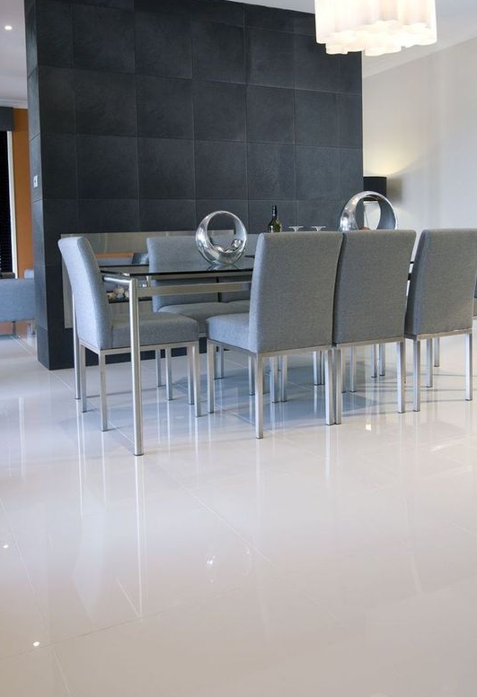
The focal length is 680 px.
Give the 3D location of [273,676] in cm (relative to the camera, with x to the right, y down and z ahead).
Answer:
(7, 64, 137)

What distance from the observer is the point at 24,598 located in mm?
1679

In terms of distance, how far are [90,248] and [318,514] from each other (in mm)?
1524

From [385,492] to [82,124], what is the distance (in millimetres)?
3421

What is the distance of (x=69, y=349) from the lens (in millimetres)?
4717

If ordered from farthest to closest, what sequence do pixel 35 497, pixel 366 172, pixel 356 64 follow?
pixel 366 172
pixel 356 64
pixel 35 497

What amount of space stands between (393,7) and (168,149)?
221 cm

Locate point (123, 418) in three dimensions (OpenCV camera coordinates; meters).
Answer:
(-0.57, 0.35, 3.37)

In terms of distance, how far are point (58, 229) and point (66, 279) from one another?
35 centimetres

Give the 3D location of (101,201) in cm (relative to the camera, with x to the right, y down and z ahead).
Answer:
(-97, -104, 471)

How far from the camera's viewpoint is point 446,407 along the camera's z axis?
11.3ft

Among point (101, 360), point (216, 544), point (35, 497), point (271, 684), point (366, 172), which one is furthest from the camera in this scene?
point (366, 172)

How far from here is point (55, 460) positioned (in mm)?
2743

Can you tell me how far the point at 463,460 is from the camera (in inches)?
104

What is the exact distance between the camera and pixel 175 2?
4827mm

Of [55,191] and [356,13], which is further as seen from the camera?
[55,191]

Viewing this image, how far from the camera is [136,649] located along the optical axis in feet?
4.82

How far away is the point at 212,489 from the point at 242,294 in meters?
2.50

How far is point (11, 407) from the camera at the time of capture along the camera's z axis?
12.0 feet

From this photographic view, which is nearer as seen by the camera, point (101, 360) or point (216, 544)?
point (216, 544)

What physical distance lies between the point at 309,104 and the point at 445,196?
1.85m

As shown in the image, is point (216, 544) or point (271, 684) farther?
point (216, 544)

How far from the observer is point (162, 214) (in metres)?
4.98
